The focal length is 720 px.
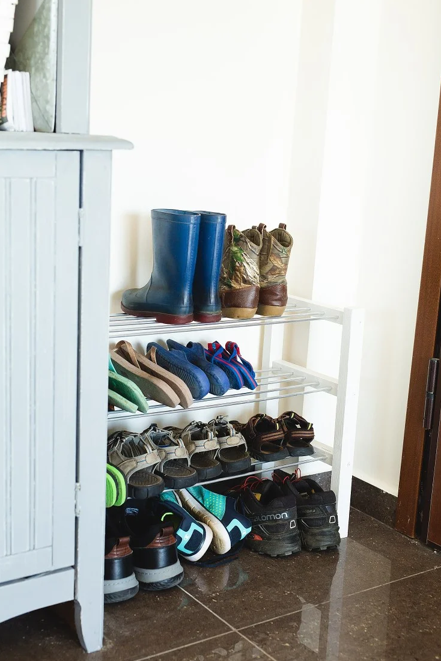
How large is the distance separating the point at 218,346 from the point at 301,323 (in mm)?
427

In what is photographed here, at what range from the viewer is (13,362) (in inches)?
58.8

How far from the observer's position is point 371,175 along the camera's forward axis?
2.50m

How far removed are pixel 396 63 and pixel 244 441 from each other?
133cm

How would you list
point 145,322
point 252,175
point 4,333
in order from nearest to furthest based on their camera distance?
point 4,333, point 145,322, point 252,175

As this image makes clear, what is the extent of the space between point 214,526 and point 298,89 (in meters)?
1.47

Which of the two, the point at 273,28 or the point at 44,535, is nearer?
the point at 44,535

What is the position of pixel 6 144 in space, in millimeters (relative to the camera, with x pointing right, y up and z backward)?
(-412, 358, -1388)

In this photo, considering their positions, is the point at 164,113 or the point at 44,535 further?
the point at 164,113

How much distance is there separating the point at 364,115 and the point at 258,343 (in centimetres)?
86

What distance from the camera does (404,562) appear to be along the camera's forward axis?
7.25 ft

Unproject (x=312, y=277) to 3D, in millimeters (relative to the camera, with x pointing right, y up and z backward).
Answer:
(318, 183, -2487)

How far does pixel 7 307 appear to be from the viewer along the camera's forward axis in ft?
4.81

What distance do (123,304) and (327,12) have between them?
1.16 metres

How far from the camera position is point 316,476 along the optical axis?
264 cm

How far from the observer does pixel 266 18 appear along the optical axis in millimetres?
2362

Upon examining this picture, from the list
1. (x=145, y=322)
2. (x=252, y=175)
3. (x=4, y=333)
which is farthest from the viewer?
(x=252, y=175)

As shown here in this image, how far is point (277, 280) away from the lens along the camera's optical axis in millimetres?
2198

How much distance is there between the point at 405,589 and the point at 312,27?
1786 mm

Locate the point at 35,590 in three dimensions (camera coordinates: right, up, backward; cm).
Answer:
(-41, -57, -158)

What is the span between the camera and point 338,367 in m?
2.63

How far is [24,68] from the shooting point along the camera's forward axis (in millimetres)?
1613

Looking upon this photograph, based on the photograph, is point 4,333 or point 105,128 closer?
point 4,333
